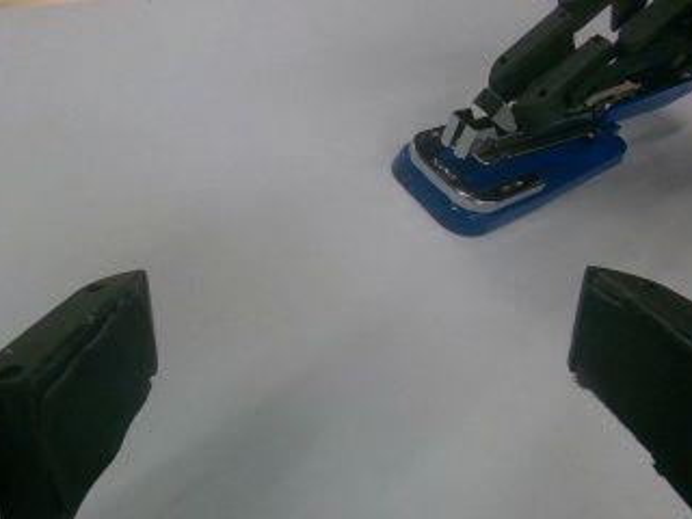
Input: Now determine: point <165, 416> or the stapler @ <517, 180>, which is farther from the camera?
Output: The stapler @ <517, 180>.
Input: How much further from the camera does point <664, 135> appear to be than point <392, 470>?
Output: ~0.164 m.
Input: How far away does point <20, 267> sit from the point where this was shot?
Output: ~0.158 m.
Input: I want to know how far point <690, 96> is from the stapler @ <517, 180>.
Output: ~0.228 m.
